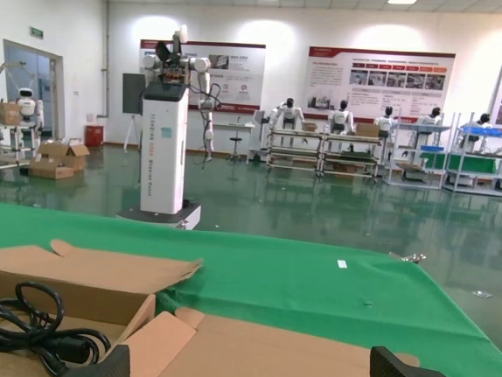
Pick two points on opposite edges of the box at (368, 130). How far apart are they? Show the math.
Actual size ≈ 37.3 cm
Edges: (356, 129), (377, 131)
Size in the image = √((377 - 356)² + (131 - 129)²) = 21 px
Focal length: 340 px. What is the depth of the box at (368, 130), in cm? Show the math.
Distance = focal length · actual size / size in the image = 340 · 37.3 / 21 = 603.9 cm
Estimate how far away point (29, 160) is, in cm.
489.9
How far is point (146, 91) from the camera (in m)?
2.471
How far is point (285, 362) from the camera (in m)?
0.390
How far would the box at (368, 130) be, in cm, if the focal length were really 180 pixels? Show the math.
Distance = focal length · actual size / size in the image = 180 · 37.3 / 21 = 319.7 cm
